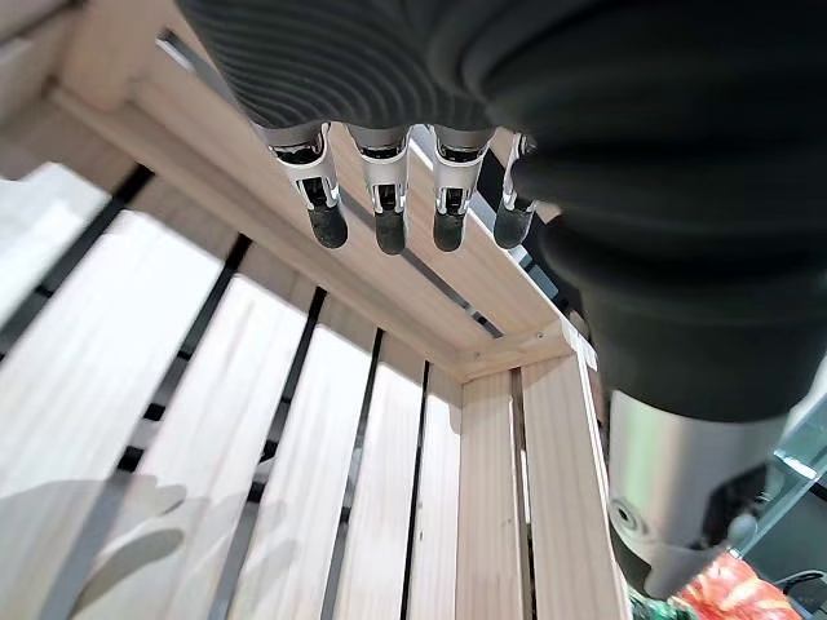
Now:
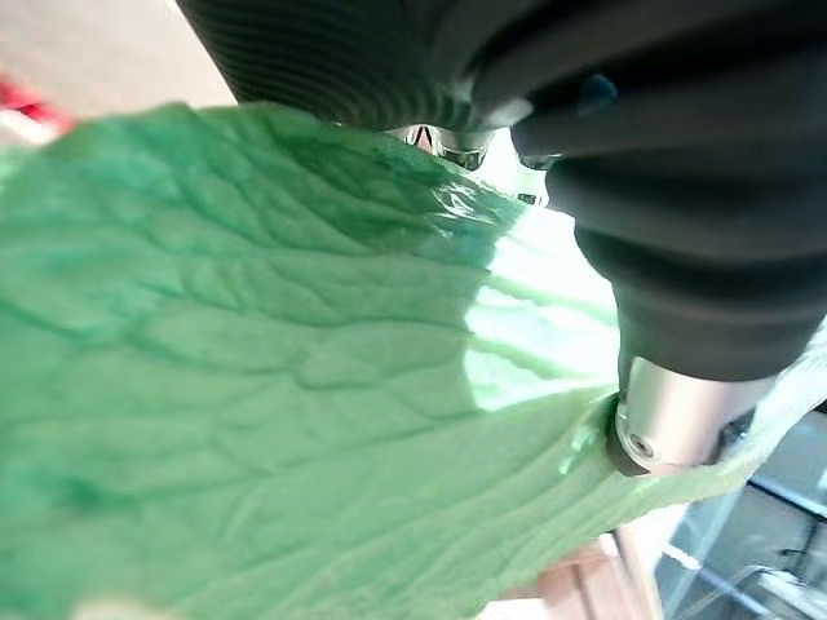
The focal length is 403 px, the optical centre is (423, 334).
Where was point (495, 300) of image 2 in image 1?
out of view
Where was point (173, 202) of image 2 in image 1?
out of view
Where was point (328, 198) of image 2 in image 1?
out of view
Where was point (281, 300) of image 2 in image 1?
out of view
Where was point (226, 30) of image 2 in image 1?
on the gripper
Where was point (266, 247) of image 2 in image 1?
out of view
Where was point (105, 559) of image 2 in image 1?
out of view
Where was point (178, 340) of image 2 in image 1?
out of view
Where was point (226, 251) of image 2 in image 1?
out of view
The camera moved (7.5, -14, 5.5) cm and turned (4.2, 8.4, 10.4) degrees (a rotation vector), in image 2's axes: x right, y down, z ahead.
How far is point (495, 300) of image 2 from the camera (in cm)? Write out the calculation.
Same point in image 1: out of view, so can't triangulate
Estimated depth ≈ 10.4 cm
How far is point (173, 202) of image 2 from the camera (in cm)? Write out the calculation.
Same point in image 1: out of view, so can't triangulate
Estimated depth ≈ 7.9 cm
